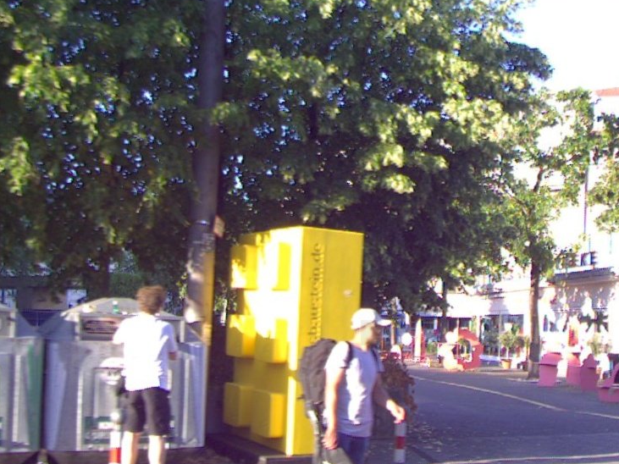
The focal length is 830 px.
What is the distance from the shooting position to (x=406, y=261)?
35.8 feet

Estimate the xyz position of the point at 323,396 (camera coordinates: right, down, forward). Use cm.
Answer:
(9, 111, 578)

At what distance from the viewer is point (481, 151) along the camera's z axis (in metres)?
10.6

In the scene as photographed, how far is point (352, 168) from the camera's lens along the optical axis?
32.1ft

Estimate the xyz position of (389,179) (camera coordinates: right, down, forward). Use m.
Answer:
(0.90, -0.56, 9.47)

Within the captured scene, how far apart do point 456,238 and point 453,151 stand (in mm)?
1229

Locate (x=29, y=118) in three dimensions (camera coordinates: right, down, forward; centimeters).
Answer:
(-274, -105, 836)

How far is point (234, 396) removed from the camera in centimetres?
907

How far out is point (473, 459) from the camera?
9.25 metres

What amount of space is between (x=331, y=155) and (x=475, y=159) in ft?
6.65

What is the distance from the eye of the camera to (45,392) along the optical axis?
24.1 feet

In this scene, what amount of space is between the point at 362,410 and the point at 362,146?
4140mm

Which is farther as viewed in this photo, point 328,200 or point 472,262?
point 472,262

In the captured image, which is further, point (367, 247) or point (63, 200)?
point (63, 200)

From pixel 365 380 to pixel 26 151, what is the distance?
13.3 feet

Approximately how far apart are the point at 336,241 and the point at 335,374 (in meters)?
3.01

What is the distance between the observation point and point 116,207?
8.89 meters

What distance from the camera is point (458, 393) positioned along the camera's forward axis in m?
19.4

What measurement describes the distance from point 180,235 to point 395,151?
265cm

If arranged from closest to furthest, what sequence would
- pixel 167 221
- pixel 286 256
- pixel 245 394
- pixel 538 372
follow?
pixel 286 256 < pixel 245 394 < pixel 167 221 < pixel 538 372

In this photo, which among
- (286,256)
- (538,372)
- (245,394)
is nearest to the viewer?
(286,256)

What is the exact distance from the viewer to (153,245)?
445 inches

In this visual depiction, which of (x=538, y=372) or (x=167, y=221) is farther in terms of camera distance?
(x=538, y=372)
